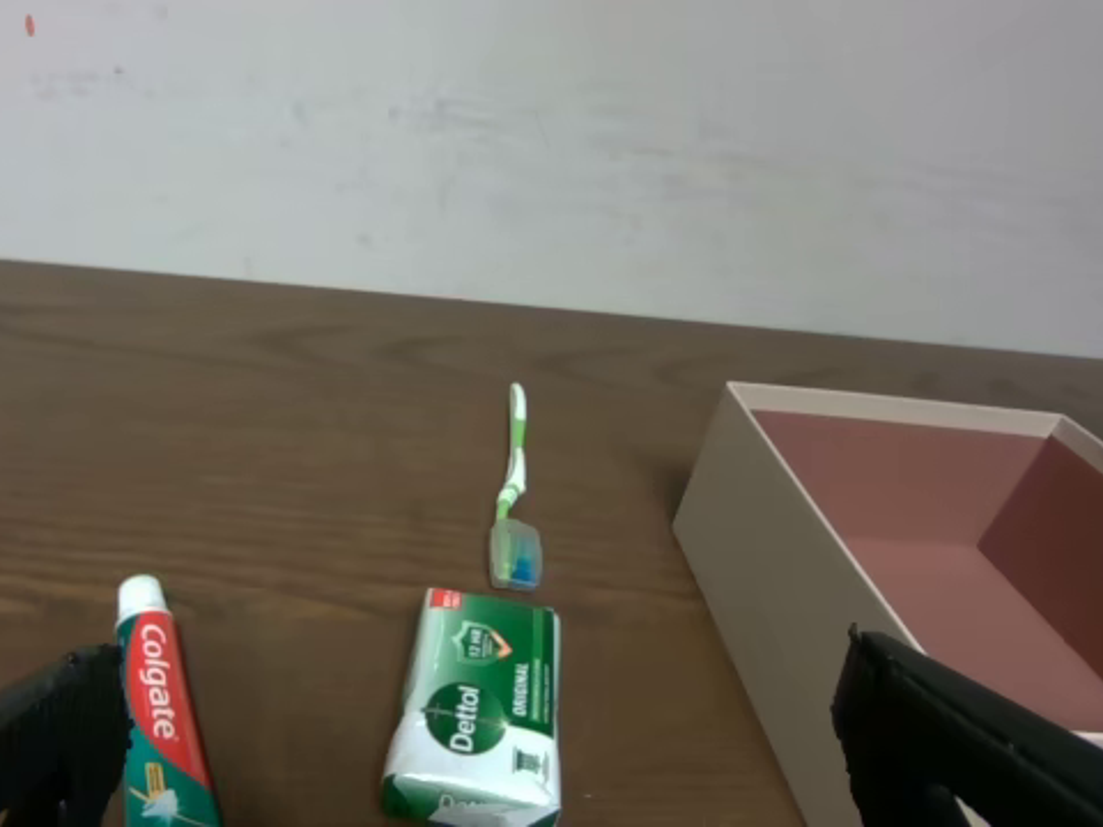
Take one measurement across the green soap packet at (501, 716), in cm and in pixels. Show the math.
Physical span ≈ 5.4 cm
Opposite edges: (403, 700), (557, 726)
Span in pixels = √((557 - 403)² + (726 - 700)²) = 156 px
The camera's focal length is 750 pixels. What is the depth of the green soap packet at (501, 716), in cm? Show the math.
Distance from the camera = focal length × physical span / span in pixels = 750 × 5.4 / 156 = 26.0 cm
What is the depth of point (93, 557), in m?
0.33
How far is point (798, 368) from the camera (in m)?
0.61
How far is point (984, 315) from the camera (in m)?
0.69
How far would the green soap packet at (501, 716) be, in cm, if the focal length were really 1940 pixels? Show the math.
Distance from the camera = focal length × physical span / span in pixels = 1940 × 5.4 / 156 = 67.2 cm
